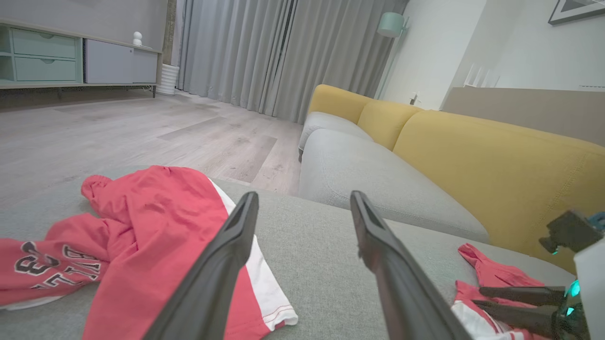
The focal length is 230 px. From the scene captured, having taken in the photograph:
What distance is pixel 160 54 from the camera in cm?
238.9

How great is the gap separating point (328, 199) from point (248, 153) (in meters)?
1.205

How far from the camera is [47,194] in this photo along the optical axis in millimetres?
285

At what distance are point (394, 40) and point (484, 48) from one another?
1921 mm

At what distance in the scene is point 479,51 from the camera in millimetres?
1610

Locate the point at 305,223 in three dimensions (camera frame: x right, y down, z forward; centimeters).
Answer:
(0.4, 6.8, 36.5)

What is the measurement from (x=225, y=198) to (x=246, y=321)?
183 mm

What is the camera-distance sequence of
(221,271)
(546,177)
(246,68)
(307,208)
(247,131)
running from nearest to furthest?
1. (221,271)
2. (307,208)
3. (546,177)
4. (247,131)
5. (246,68)

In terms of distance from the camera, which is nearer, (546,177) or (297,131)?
(546,177)

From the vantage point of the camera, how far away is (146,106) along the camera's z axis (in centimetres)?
211.4

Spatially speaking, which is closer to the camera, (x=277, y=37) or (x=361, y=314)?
(x=361, y=314)

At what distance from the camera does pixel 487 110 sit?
1.316 metres

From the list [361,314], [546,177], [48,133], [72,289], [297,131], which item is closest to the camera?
[72,289]

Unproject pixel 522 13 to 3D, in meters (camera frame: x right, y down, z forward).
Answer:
(1.526, -1.162, 1.502)

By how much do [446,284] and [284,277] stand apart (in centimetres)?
22.6

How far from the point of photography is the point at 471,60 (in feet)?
5.351

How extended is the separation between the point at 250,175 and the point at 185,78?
290.6 centimetres

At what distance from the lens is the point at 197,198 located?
0.331m

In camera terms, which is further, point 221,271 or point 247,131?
point 247,131

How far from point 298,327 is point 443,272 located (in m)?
0.245

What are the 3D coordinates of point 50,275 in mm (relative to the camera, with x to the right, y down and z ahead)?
(-191, 72, 164)

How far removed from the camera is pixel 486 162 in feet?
2.774

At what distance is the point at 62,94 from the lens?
1.665m
